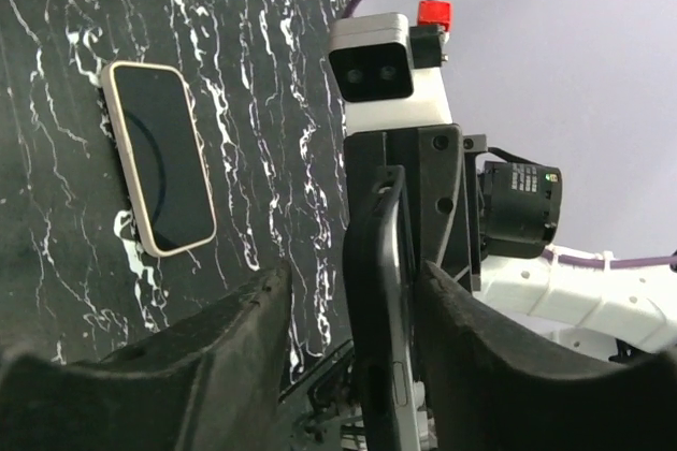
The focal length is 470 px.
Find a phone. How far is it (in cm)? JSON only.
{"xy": [144, 88], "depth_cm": 36.1}
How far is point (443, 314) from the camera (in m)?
0.100
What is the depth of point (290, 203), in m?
0.554
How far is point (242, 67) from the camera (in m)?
0.499
